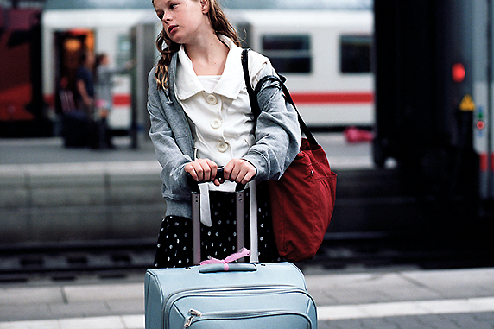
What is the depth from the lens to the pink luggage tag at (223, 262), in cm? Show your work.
Opposite edges: (199, 266), (250, 254)
True size parallel to the image plane ≈ 15.2 cm
Size in the image = √((250 − 199)² + (266 − 254)²) = 52 px
Focal length ≈ 850 px
Depth = focal length × true size ÷ size in the image = 850 × 15.2 ÷ 52 = 248.5 cm
